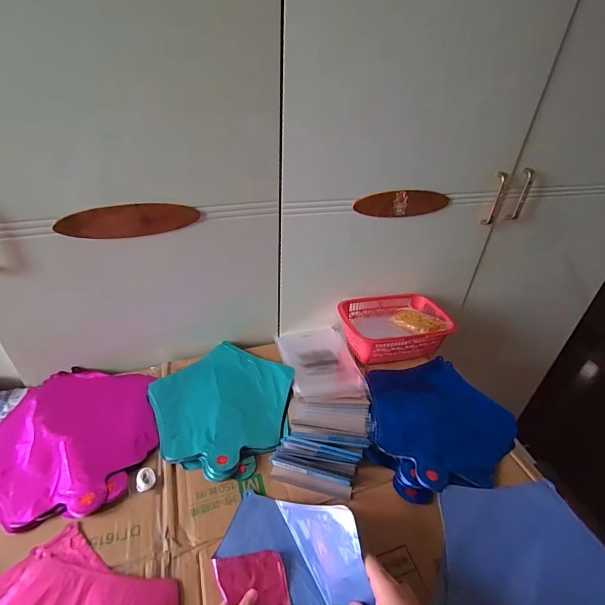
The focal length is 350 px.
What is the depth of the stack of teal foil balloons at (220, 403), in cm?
58.0
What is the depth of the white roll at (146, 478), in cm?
47.5
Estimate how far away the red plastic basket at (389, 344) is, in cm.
72.6
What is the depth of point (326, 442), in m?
0.514
